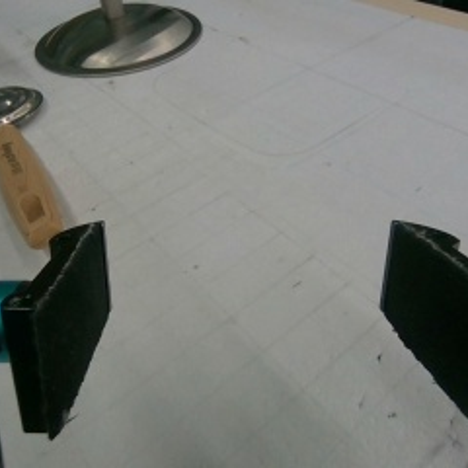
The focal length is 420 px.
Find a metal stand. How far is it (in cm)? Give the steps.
Pixel: (117, 39)
Edges: (41, 38), (197, 38)
Size in the image = 197 − 41 = 156 px
Physical size ≈ 14.3 cm
Distance from the camera = focal length × physical size / size in the image = 420 × 14.3 / 156 = 38.5 cm
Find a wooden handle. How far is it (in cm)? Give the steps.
Pixel: (20, 170)
Edges: (2, 193), (48, 176)
Size in the image = √((48 − 2)² + (193 − 176)²) = 49 px
Physical size ≈ 2.3 cm
Distance from the camera = focal length × physical size / size in the image = 420 × 2.3 / 49 = 19.7 cm
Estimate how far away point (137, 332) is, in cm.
16.6
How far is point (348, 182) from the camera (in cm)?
21.3
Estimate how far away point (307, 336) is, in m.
0.156
